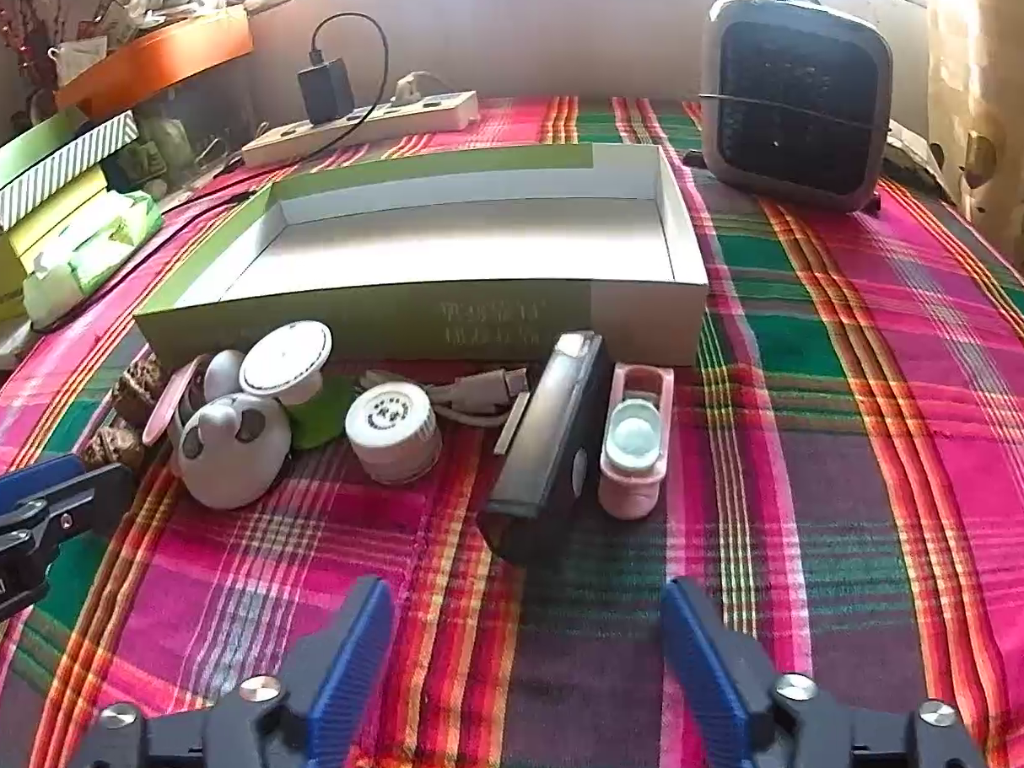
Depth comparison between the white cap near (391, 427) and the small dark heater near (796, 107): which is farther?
the small dark heater
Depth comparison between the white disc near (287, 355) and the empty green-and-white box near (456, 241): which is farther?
the empty green-and-white box
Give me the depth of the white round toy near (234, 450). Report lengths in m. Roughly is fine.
0.15 m
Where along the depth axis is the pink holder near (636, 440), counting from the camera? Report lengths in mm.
132 mm
